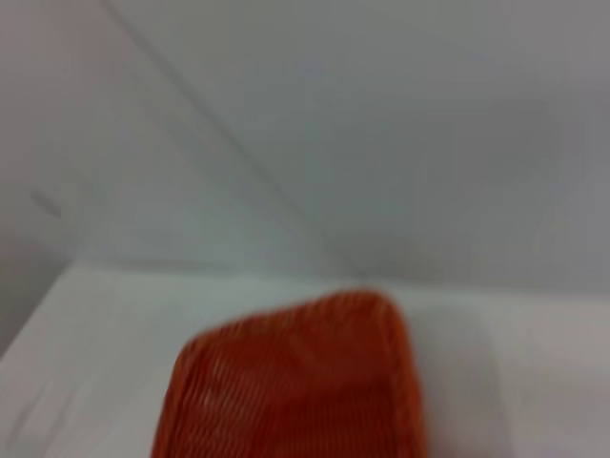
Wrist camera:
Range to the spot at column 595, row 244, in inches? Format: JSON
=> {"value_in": 15.8}
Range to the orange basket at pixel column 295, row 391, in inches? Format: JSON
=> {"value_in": 19.4}
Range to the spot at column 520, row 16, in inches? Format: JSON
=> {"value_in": 11.2}
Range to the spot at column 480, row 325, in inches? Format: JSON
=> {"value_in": 18.6}
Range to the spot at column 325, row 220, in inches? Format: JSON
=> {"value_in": 19.3}
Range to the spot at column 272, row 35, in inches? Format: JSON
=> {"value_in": 13.7}
